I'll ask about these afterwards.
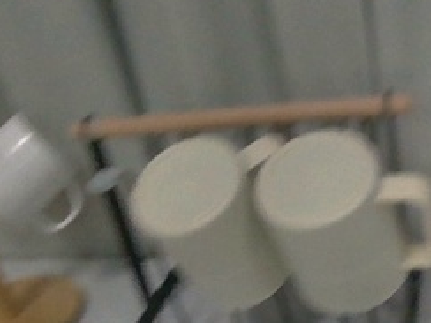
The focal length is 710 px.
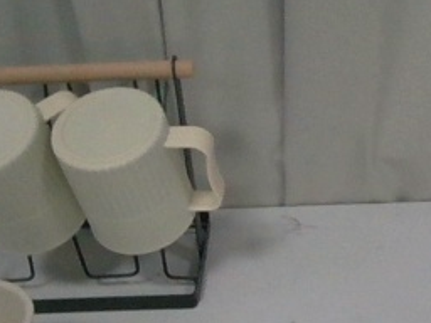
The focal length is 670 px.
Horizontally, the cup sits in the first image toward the right.
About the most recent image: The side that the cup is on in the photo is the left.
